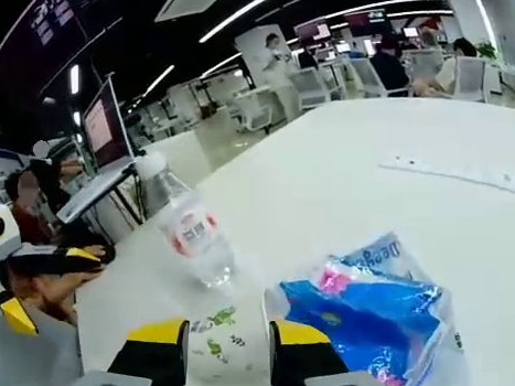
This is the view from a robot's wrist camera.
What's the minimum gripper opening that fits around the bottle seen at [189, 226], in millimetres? 53
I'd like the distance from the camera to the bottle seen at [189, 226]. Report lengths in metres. 0.241
